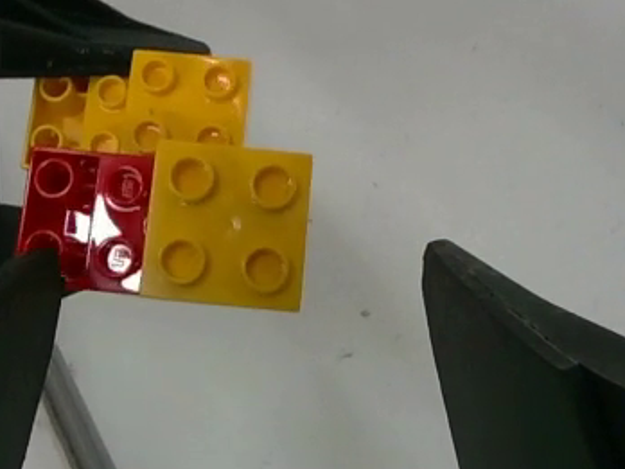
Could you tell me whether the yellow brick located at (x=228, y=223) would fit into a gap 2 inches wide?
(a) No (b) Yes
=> b
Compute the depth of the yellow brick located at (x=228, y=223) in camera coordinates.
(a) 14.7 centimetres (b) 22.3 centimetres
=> a
